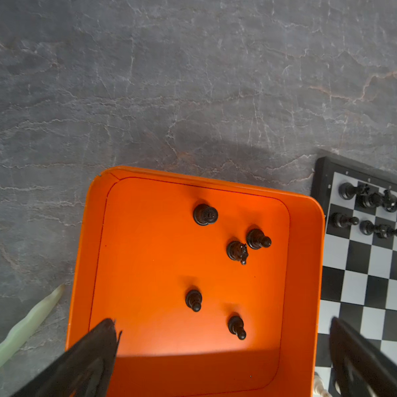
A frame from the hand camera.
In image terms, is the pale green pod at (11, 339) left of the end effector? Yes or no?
yes

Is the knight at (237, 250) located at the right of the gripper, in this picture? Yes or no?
yes

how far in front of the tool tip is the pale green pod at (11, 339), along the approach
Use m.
I'd say 0.035 m.

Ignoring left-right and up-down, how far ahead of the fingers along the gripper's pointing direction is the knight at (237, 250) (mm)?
The knight at (237, 250): 103 mm.

